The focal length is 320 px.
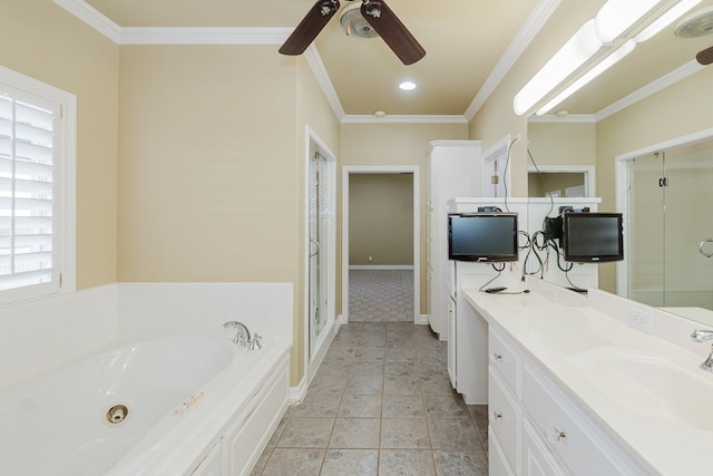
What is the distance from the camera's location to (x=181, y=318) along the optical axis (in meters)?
2.29

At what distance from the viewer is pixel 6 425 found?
1.38 metres

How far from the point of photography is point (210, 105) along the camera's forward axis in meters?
2.25

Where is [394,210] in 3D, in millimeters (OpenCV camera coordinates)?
(1015, -736, 8328)

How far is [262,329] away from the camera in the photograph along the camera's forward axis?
228cm

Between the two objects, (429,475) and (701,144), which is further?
(429,475)

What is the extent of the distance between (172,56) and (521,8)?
7.80 feet

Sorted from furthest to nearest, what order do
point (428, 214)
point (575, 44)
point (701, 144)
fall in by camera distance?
point (428, 214) > point (575, 44) > point (701, 144)

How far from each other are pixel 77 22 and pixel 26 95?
64 cm

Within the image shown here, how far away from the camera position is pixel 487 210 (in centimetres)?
228

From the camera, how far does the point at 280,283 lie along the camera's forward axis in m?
2.27

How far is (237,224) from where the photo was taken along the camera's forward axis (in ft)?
7.45

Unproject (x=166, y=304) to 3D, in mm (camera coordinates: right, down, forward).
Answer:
(-1379, 485, 2289)

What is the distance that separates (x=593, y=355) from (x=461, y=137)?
3.41 metres

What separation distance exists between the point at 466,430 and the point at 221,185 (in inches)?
91.1

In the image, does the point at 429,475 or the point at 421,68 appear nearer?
the point at 429,475

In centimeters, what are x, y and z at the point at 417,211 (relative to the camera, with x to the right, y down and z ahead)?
(77, -34, 402)

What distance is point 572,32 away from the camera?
69.7 inches

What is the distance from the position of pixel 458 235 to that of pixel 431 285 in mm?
1520

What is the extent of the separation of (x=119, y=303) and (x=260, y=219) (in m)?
1.18

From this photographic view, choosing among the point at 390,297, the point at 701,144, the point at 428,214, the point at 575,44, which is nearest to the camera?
the point at 701,144

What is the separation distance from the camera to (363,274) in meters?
7.82

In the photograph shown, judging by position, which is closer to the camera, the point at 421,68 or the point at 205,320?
the point at 205,320
